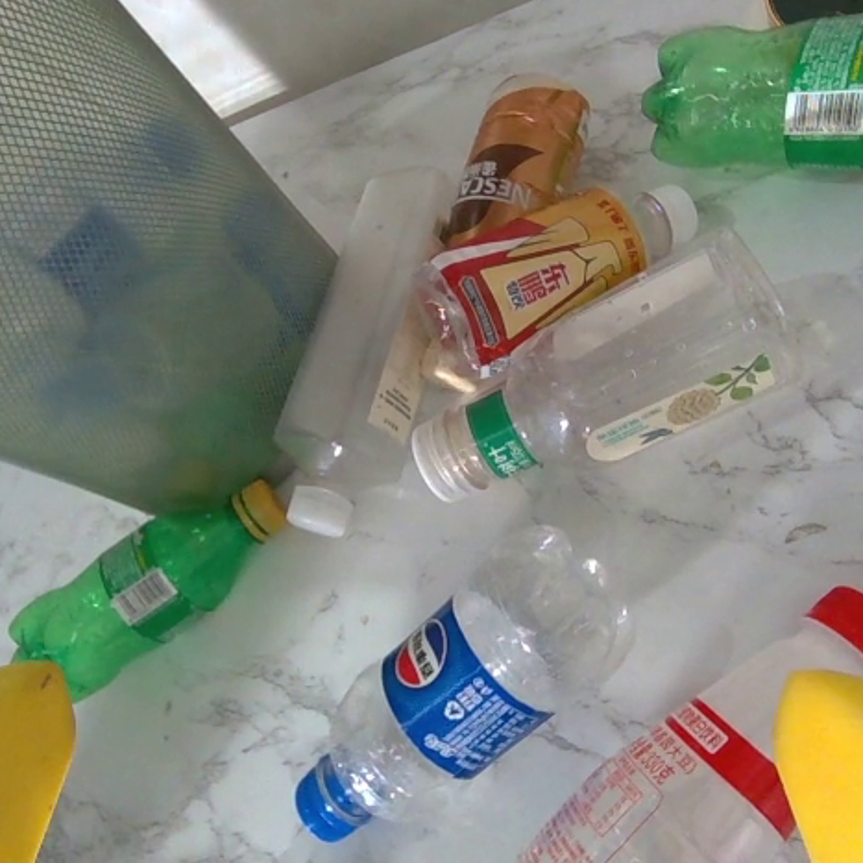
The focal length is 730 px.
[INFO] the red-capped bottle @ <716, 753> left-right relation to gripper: right
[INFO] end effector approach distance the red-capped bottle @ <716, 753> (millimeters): 89
